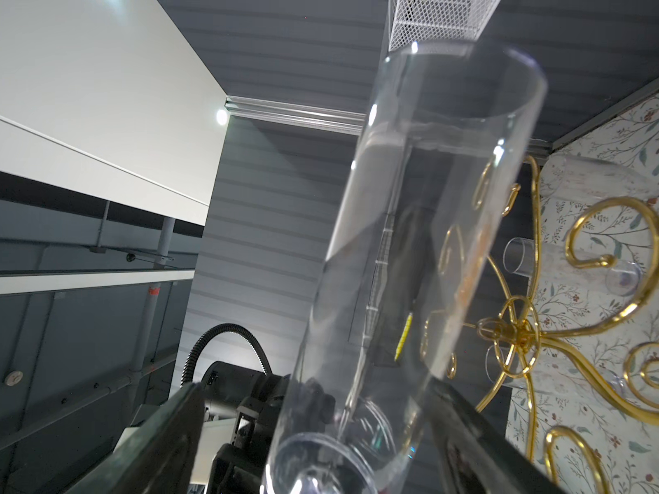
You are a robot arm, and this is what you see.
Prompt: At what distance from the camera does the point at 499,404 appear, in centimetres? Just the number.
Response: 76.9

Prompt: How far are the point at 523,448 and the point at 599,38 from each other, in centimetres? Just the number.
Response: 75.9

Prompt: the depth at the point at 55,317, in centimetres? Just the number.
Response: 207.7

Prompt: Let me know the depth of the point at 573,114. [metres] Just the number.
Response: 0.653

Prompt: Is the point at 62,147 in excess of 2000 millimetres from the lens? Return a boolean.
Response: false

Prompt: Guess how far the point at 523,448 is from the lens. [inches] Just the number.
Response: 25.4

